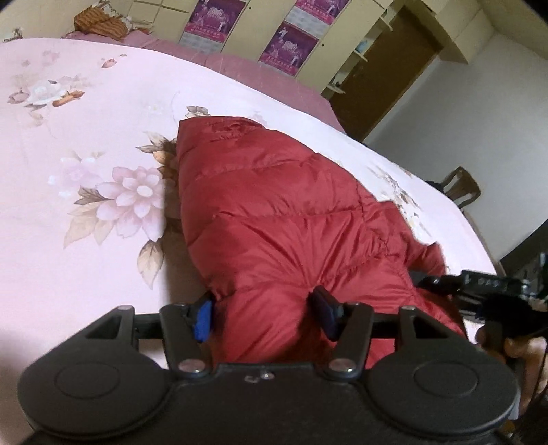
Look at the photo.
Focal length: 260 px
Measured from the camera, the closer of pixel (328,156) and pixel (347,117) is pixel (328,156).
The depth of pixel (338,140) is 0.55 meters.
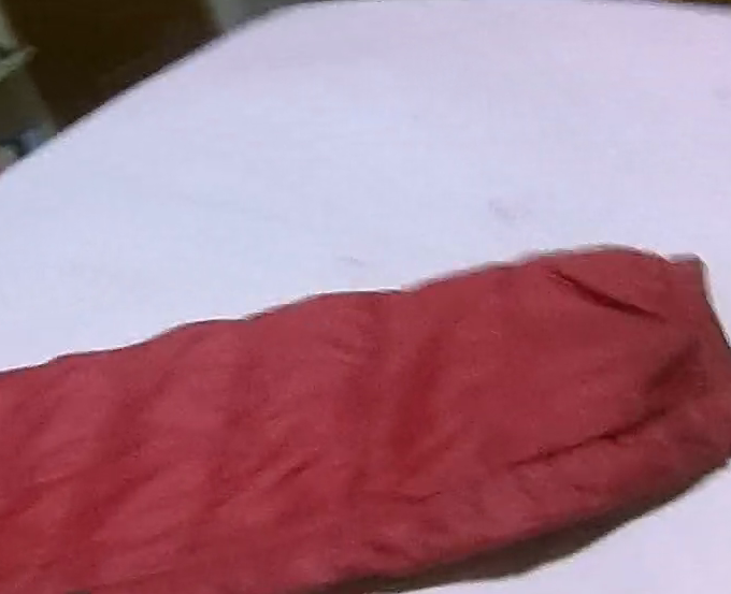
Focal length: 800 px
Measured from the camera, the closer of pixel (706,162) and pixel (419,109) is pixel (706,162).
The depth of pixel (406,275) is 0.29 meters.
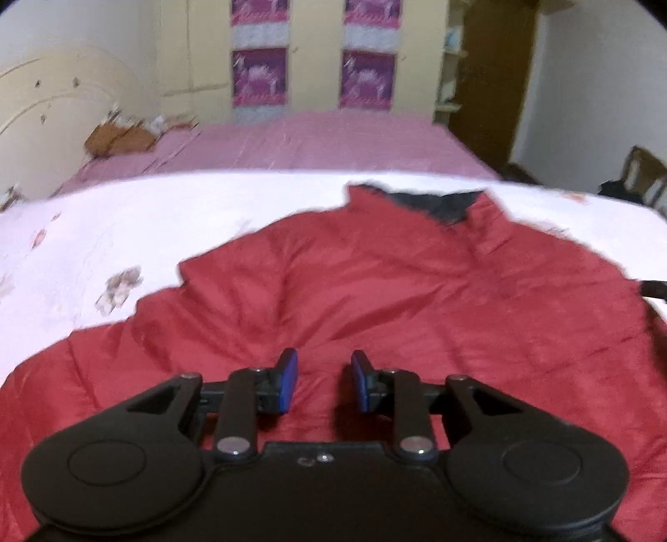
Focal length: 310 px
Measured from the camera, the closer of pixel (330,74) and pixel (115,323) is pixel (115,323).
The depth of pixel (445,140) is 1.41 meters.
